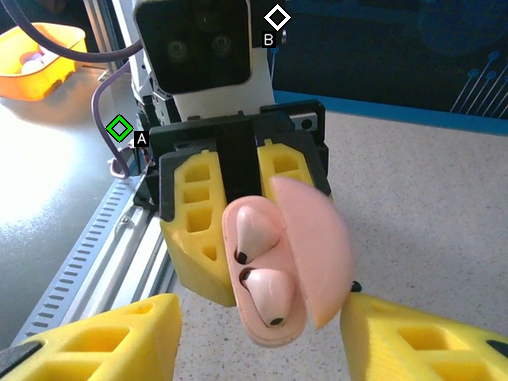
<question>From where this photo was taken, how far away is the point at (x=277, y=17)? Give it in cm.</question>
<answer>12.7</answer>
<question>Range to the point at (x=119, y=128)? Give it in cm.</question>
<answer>61.0</answer>
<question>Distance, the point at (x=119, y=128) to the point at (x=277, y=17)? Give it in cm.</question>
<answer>55.9</answer>
